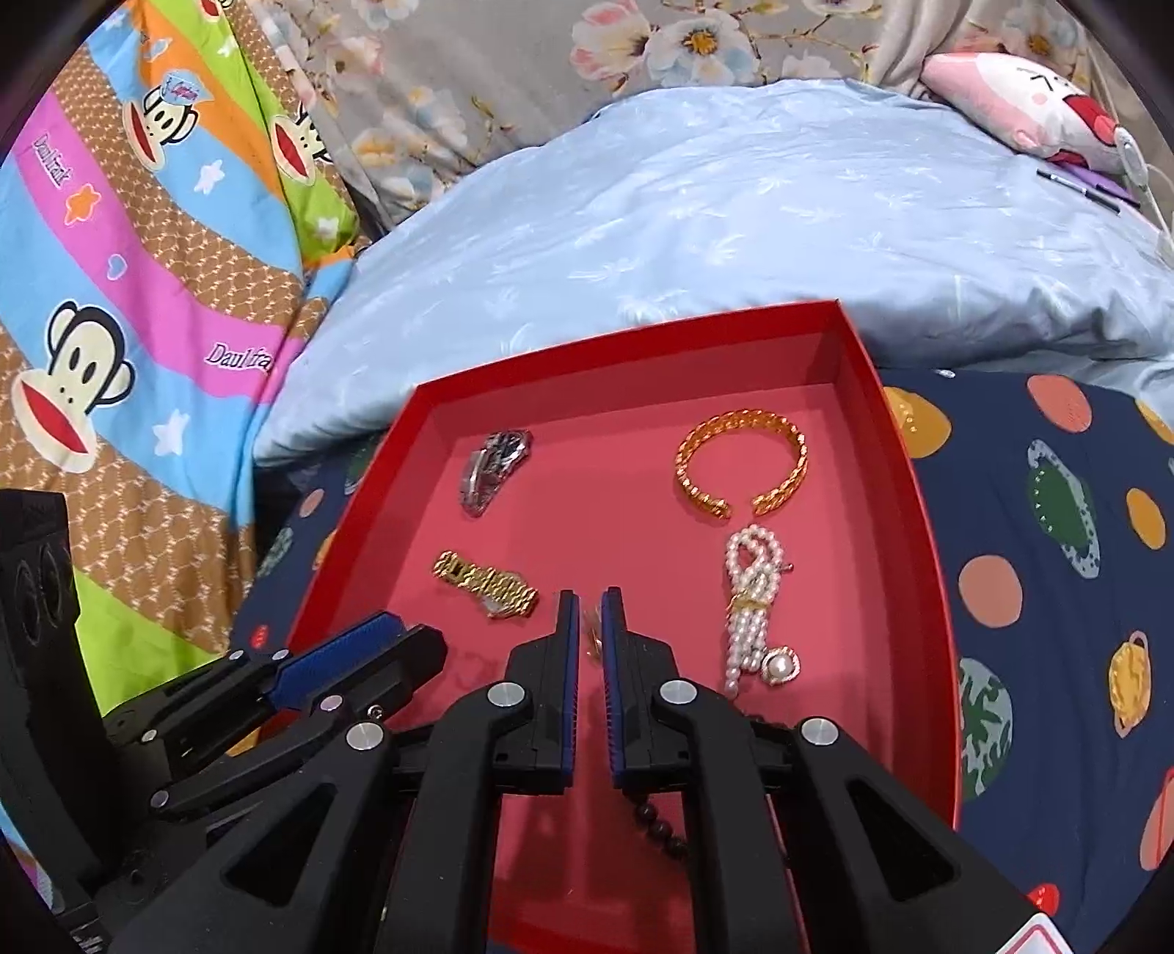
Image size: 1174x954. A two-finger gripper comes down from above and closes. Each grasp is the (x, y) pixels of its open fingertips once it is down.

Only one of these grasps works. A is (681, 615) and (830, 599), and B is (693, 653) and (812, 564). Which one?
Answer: A

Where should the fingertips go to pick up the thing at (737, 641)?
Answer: [[706, 608], [804, 599]]

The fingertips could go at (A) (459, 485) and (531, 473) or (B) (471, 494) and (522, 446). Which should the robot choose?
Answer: A

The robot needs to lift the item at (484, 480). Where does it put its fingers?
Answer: [[448, 482], [552, 463]]

